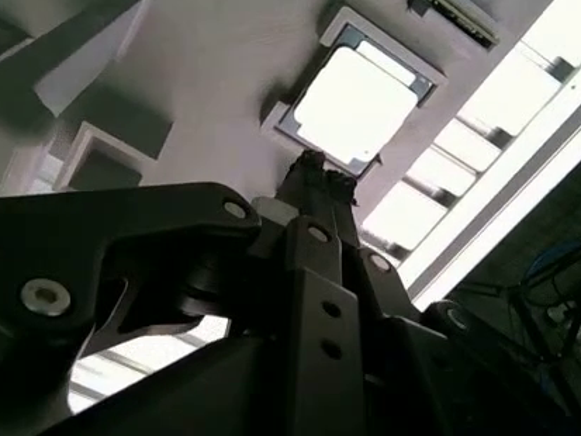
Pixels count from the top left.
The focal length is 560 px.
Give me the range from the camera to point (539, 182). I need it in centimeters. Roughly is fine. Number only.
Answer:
29
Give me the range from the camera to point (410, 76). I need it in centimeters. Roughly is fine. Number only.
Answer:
24
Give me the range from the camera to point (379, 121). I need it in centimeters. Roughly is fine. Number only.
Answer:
25
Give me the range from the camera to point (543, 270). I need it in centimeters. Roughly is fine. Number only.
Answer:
124
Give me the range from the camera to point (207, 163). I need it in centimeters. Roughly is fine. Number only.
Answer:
28
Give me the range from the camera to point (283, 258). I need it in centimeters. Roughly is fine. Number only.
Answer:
11
